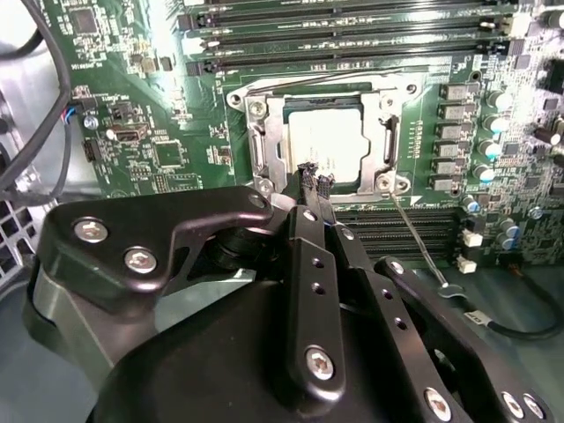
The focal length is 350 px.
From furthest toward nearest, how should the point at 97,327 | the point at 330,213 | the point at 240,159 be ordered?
the point at 240,159 → the point at 330,213 → the point at 97,327

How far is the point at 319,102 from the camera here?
0.614ft

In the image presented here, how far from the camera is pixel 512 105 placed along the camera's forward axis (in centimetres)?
18.4

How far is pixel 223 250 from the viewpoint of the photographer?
4.39 inches

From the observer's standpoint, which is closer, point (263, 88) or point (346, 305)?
point (346, 305)

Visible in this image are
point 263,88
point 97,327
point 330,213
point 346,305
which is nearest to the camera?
point 97,327

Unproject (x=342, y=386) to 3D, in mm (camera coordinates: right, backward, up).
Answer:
(11, -63, -32)

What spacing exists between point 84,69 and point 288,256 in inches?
6.63

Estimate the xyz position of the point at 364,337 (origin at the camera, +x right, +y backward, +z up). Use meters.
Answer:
(0.021, -0.088, -0.033)

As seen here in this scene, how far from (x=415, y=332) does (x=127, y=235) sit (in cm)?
7.3

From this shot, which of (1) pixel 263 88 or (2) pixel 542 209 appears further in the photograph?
(2) pixel 542 209

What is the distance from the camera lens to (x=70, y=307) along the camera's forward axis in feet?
0.22

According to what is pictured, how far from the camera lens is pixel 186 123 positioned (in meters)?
0.20

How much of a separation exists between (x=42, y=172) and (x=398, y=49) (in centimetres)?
23.8

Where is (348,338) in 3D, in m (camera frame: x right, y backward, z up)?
(0.016, -0.085, -0.032)

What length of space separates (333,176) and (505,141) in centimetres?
9.7

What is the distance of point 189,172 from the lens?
21.5 centimetres

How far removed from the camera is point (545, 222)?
0.704 feet

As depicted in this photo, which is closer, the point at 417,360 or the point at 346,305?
the point at 417,360

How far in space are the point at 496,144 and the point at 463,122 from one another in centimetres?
2.1

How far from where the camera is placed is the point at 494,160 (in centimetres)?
19.8

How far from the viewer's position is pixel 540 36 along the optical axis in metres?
0.17

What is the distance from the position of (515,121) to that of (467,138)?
25 mm
